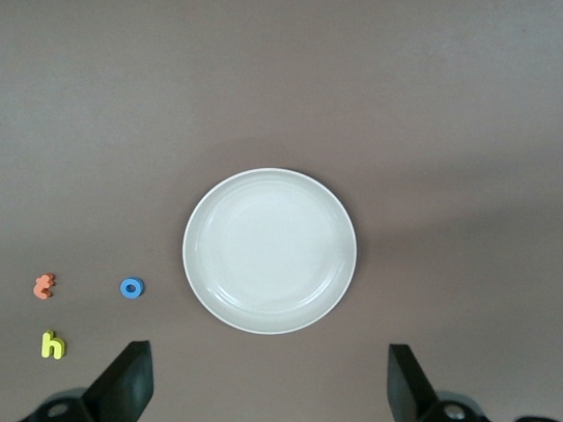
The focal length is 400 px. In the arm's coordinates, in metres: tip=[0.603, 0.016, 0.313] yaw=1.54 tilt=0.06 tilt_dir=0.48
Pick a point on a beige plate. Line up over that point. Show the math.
Beige plate: pixel (270, 251)
Where the gripper would land: (281, 214)
Offset right in the picture ≈ -0.014 m
Offset up in the picture ≈ -0.045 m
Picture right, in the arm's axes = (cos(yaw), sin(yaw)) = (cos(1.54), sin(1.54)) = (0.031, 1.000)
Picture up, in the arm's axes = (-sin(yaw), cos(yaw)) = (-1.000, 0.031)
Move = offset right × picture right + offset up × picture up = -0.014 × (0.031, 1.000) + (-0.045) × (-1.000, 0.031) = (0.045, -0.015) m
Target = tip + move = (0.603, 0.016) + (0.045, -0.015) = (0.648, 0.001) m
Length of the move = √(0.045² + (-0.015)²) = 0.047 m
Lined up before moving (within 0.02 m)? 0.047 ≥ 0.02, so no
